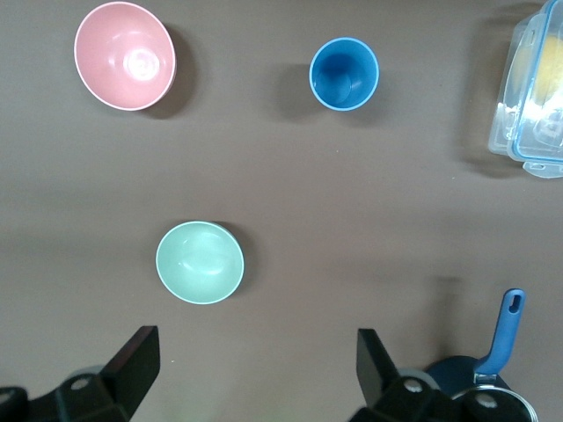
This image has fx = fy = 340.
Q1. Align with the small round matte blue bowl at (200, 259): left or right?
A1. Confirmed: left.

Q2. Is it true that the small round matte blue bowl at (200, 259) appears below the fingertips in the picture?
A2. No.

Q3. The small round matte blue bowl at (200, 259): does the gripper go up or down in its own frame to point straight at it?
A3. Move the gripper down.

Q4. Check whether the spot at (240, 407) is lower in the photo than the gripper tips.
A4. Yes.

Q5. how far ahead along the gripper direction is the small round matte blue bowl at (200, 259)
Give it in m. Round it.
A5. 0.39 meters ahead.

